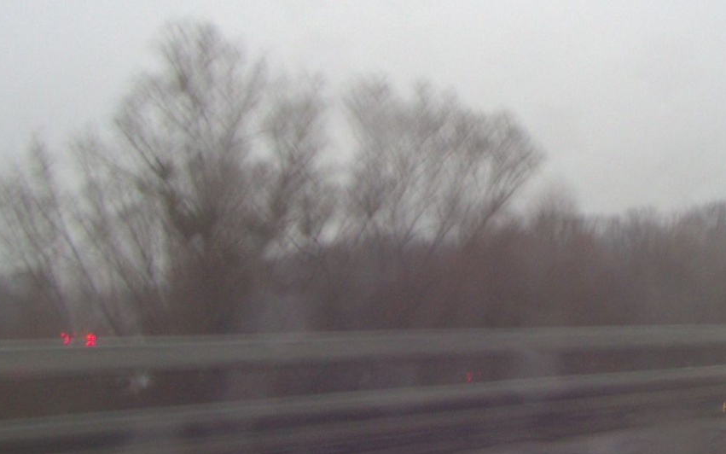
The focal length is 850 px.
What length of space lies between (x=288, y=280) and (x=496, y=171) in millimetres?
17087

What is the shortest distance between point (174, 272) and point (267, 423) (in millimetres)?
12543

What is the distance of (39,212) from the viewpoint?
166ft

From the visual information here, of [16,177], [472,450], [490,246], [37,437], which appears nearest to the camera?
[472,450]

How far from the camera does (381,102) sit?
8.19ft

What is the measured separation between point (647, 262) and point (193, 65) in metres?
36.7

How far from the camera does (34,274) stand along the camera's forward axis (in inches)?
2278

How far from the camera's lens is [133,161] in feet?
145

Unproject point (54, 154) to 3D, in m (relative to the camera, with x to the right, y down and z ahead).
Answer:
(-16.88, -3.80, 48.66)

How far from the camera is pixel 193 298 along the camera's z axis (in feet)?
153

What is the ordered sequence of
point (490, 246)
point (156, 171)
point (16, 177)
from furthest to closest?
1. point (16, 177)
2. point (156, 171)
3. point (490, 246)

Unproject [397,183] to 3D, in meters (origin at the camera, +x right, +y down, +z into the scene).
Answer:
(1.78, -2.03, 41.21)

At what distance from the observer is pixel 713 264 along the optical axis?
34542 mm

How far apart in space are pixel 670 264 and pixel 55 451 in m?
29.2

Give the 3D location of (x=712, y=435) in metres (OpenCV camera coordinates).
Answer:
(3.71, 2.12, 8.58)

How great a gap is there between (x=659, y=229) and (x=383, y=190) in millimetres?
12773

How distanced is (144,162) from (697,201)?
27.7 m

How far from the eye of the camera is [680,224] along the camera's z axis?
36.2 meters

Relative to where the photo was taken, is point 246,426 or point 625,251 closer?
point 246,426

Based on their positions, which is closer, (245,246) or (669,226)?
(669,226)

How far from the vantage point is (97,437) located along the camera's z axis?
4089 centimetres

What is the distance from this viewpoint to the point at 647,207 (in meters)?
36.2

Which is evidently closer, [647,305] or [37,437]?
[647,305]
